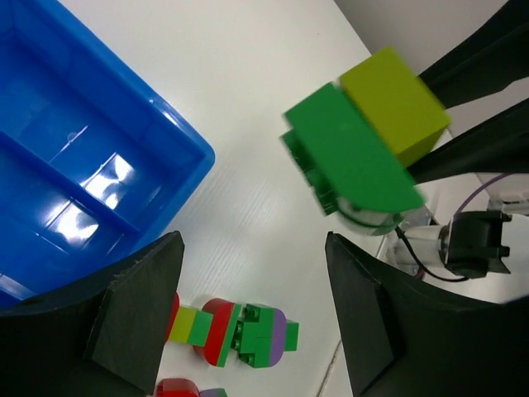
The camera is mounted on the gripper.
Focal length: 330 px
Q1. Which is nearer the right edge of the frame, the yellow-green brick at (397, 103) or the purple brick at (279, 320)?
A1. The yellow-green brick.

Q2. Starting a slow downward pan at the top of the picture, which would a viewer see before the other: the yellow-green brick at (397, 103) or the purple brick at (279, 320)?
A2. The yellow-green brick.

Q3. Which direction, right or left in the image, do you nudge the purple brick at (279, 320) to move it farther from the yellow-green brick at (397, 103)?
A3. Left.

